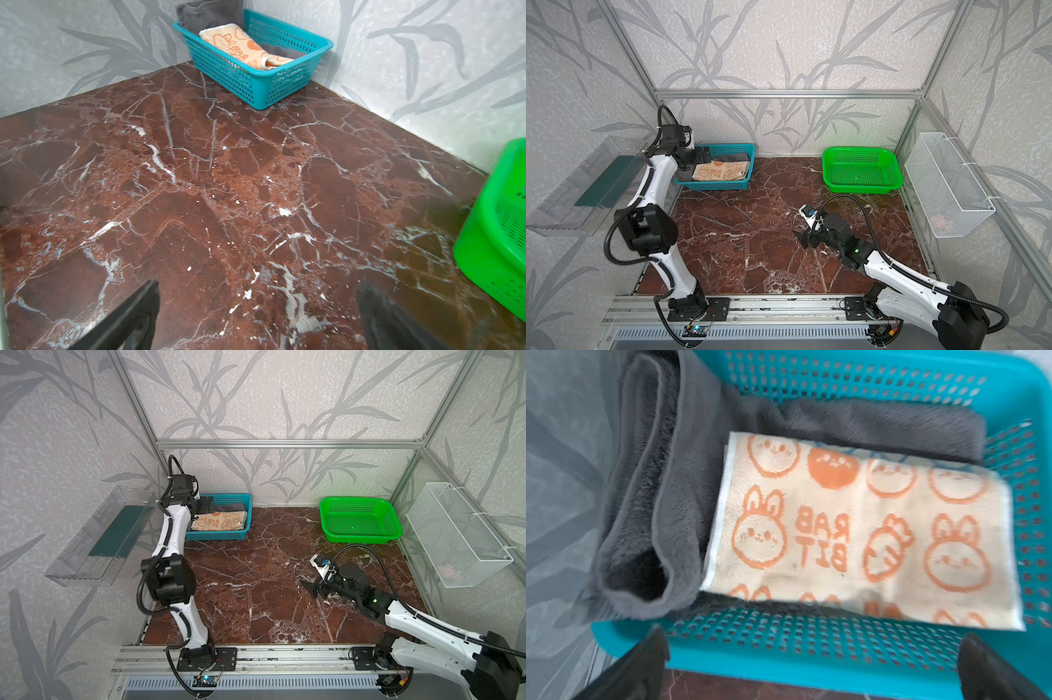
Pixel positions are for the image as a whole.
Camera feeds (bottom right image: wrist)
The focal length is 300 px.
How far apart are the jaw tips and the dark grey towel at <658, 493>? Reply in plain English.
The gap from the gripper tips to the dark grey towel at <658, 493> is around 15.1 cm.
